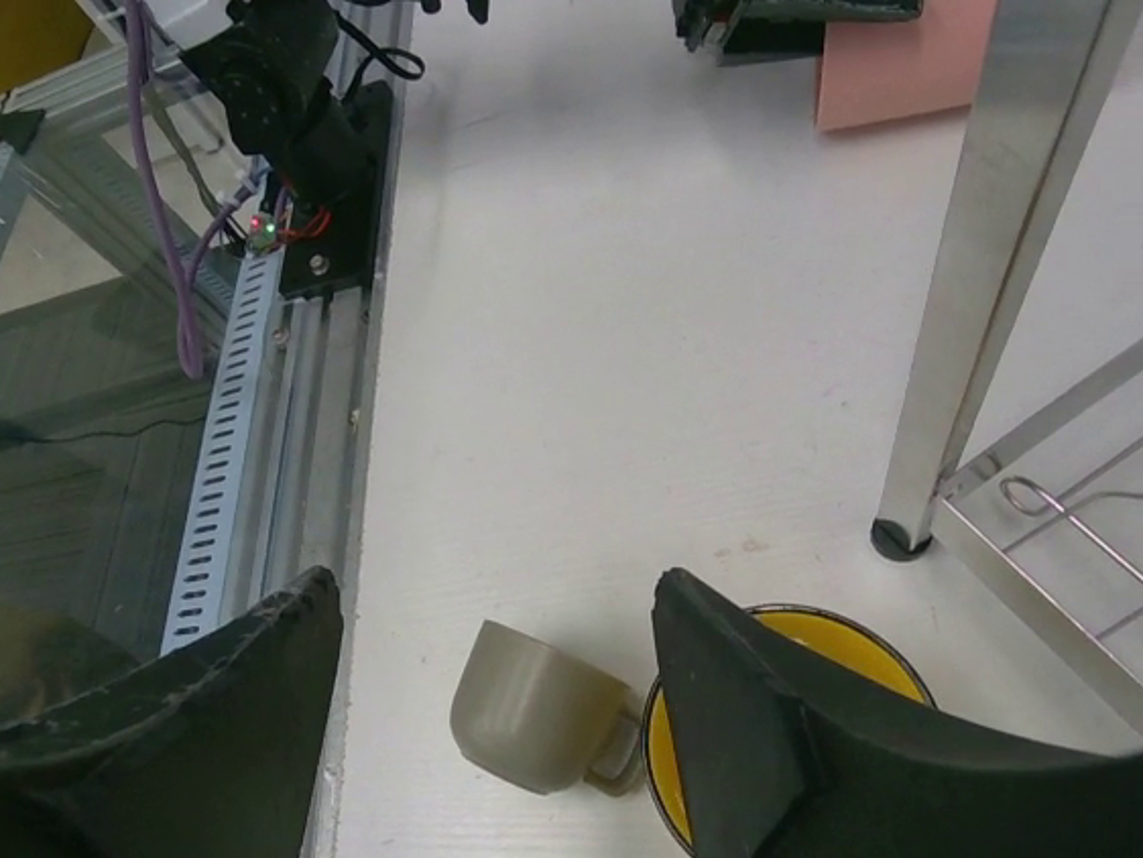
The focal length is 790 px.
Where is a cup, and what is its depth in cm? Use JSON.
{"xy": [539, 716], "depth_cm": 30.2}
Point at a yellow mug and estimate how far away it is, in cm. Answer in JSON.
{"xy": [830, 635], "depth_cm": 25.2}
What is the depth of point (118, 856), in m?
0.063
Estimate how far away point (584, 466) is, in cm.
40.5
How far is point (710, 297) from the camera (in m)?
0.422
